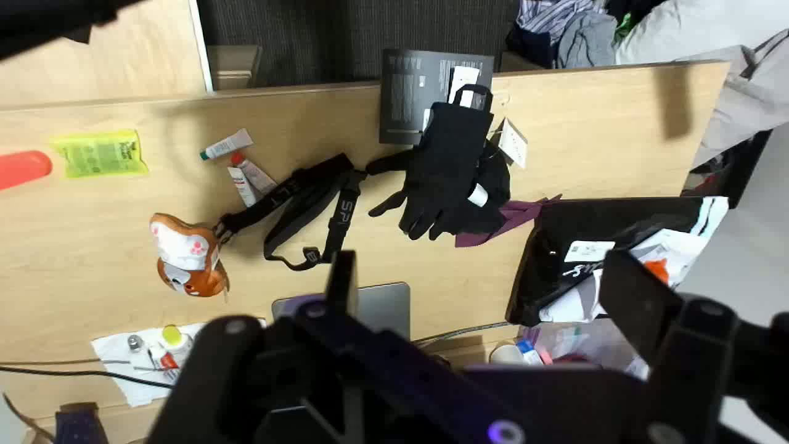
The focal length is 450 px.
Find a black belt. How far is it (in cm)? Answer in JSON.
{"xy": [306, 207], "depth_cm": 67.6}
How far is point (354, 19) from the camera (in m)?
1.292
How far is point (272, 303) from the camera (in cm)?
77.9
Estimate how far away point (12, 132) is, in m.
0.556
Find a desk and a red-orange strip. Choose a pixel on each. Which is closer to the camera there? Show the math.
Desk: pixel (592, 155), depth ~ 75.4 cm
Red-orange strip: pixel (23, 170), depth ~ 57.5 cm
Comparison: 57.5 < 75.4
Closer to the camera: red-orange strip
